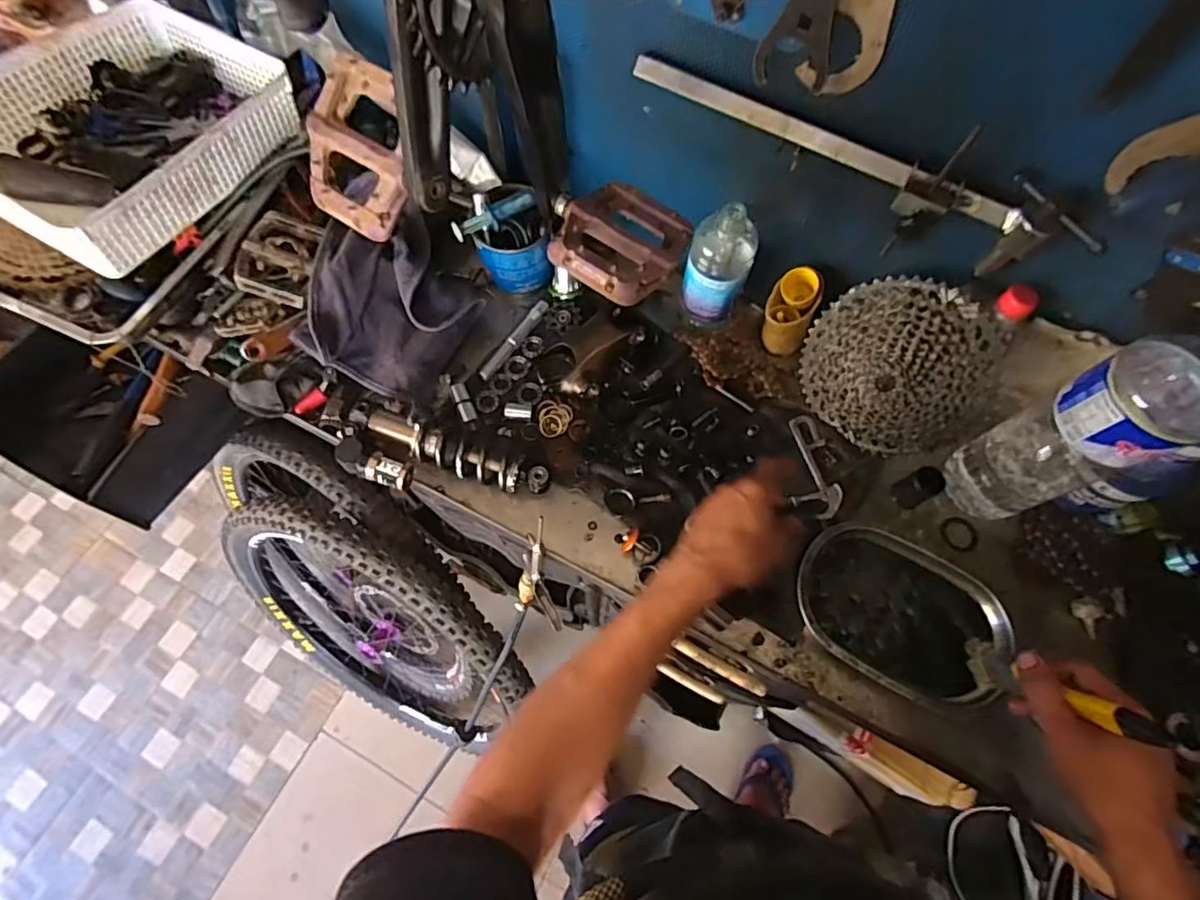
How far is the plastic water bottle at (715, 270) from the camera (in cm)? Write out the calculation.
Edges: (737, 202), (701, 324)
True size ≈ 15.4 cm
Size in pixels = √((737 - 701)² + (324 - 202)²) = 127 px
Focal length ≈ 570 px
Depth = focal length · true size / size in pixels = 570 · 15.4 / 127 = 69.1 cm
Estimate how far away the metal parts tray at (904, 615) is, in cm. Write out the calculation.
Edges: (800, 560), (1007, 675)
True size ≈ 24.7 cm
Size in pixels = √((1007 - 800)² + (675 - 560)²) = 237 px
Depth = focal length · true size / size in pixels = 570 · 24.7 / 237 = 59.4 cm
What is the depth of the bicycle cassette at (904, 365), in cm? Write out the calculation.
Edges: (962, 289), (848, 441)
True size ≈ 20.5 cm
Size in pixels = √((962 - 848)² + (441 - 289)²) = 190 px
Depth = focal length · true size / size in pixels = 570 · 20.5 / 190 = 61.5 cm
